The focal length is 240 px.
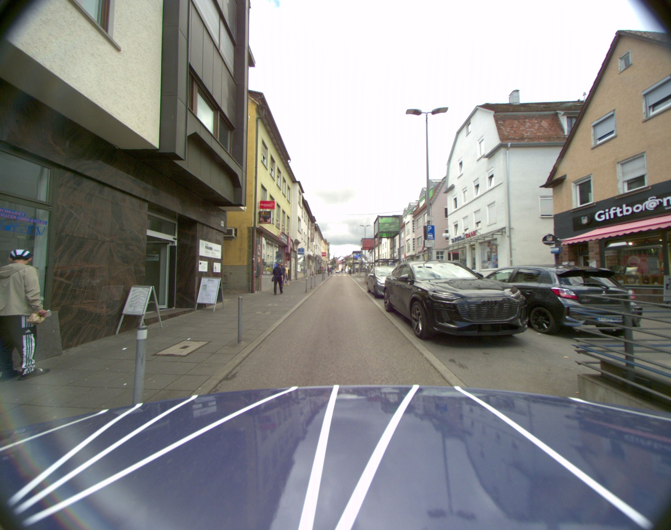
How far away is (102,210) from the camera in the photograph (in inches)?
185

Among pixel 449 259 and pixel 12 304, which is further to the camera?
pixel 449 259

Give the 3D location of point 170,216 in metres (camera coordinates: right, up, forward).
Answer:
(-5.37, 1.64, 7.60)

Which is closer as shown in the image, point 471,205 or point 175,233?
point 175,233

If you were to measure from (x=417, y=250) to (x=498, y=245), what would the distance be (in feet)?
63.7

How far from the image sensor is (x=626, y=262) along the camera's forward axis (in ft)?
35.2

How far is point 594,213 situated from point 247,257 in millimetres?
17384

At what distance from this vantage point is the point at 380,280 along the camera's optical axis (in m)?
10.7

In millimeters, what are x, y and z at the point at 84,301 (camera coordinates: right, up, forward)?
(-4670, -617, 4359)

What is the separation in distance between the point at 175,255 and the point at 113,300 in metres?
2.93

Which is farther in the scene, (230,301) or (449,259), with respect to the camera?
(449,259)

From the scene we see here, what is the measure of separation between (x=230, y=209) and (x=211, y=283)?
2828 mm

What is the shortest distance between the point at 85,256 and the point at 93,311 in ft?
3.45

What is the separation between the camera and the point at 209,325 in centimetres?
654

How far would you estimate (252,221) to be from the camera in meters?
12.5

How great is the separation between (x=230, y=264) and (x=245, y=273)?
916 mm

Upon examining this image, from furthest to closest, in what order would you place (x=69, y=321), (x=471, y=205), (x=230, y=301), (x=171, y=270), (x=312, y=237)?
(x=312, y=237) > (x=471, y=205) > (x=230, y=301) > (x=171, y=270) > (x=69, y=321)

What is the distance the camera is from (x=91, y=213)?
4.49 meters

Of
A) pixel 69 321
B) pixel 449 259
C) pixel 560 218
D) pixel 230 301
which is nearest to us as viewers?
pixel 69 321

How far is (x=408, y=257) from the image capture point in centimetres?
4393

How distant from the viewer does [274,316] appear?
25.8ft

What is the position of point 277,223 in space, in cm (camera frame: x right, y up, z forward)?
(-440, 325, 1735)

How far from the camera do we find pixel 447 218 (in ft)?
104
